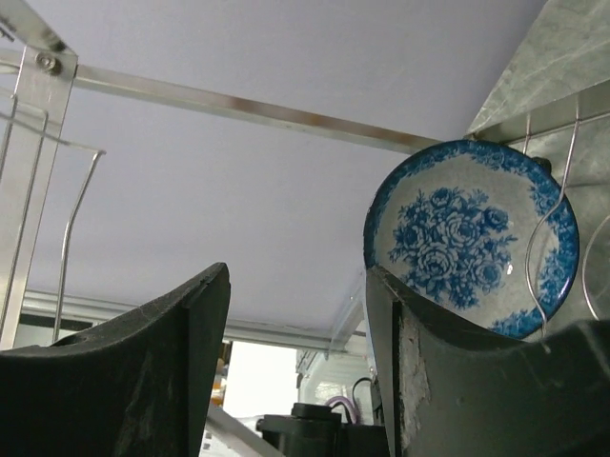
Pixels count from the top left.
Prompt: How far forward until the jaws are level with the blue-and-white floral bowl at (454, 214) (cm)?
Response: 8.5 centimetres

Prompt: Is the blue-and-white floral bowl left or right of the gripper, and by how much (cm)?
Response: Right 9.9 centimetres

